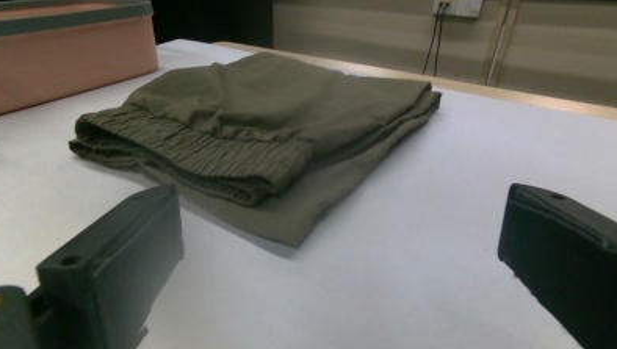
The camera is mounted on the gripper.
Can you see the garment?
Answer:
Yep
